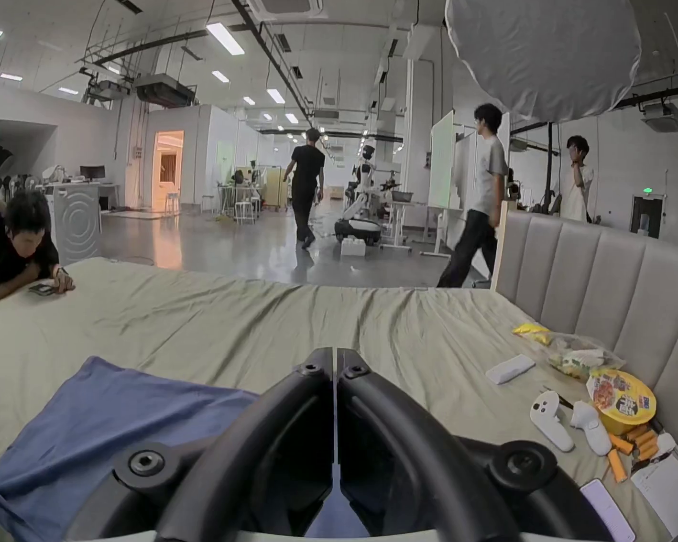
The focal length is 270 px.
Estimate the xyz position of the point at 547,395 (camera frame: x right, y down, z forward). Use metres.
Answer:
(0.389, 0.250, 0.384)

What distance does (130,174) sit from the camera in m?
5.579

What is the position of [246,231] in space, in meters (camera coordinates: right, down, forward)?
(-1.687, -0.705, 4.741)

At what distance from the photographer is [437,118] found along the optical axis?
514.8 centimetres

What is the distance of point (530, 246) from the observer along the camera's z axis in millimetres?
795

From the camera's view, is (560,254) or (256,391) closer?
(256,391)

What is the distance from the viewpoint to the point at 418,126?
5217 mm

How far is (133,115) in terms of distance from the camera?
16.699 ft

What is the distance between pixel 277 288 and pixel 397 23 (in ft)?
18.247

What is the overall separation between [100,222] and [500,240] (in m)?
3.341

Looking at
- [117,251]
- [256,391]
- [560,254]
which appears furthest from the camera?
[117,251]

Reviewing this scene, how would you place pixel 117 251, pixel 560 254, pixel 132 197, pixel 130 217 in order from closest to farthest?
pixel 560 254 < pixel 117 251 < pixel 130 217 < pixel 132 197

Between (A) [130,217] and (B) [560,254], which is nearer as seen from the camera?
(B) [560,254]

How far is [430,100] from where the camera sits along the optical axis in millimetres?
5037

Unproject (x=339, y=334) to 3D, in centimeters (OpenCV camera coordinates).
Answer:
(0.1, 16.7, 70.6)

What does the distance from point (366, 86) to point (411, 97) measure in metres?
2.353

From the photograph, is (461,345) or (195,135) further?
(195,135)

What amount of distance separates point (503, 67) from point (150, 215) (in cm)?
708.8

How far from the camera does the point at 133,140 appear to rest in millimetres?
5361

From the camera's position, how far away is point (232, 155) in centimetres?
701.2

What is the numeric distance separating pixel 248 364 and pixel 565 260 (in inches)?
35.00

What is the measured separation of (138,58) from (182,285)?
25.686 feet

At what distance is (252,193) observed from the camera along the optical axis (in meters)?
5.772
